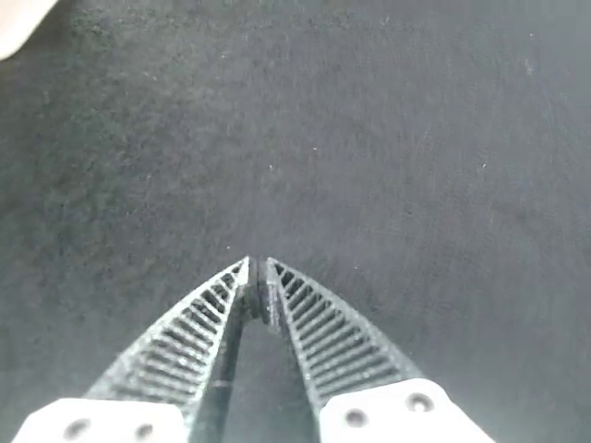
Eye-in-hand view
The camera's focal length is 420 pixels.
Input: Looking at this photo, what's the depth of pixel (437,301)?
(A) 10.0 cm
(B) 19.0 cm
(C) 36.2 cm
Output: (B)
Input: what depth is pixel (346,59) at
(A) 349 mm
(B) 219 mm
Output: (B)
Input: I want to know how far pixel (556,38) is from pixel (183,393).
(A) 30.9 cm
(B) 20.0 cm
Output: (A)
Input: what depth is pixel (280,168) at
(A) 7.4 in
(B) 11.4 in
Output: (A)
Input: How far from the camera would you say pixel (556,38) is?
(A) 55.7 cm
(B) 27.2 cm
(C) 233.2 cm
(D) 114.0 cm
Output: (B)
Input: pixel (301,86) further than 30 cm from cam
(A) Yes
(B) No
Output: (B)
